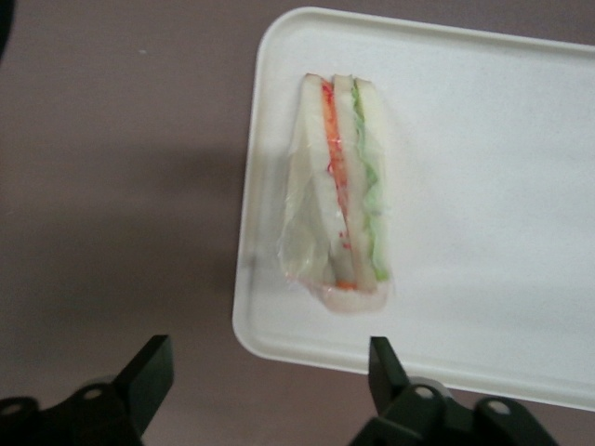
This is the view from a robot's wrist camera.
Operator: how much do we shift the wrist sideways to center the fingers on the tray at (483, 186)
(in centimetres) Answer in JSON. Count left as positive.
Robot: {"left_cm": -15}
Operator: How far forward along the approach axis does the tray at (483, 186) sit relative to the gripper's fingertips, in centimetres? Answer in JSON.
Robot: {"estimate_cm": 11}
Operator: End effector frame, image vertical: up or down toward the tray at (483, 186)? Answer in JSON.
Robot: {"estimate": "up"}
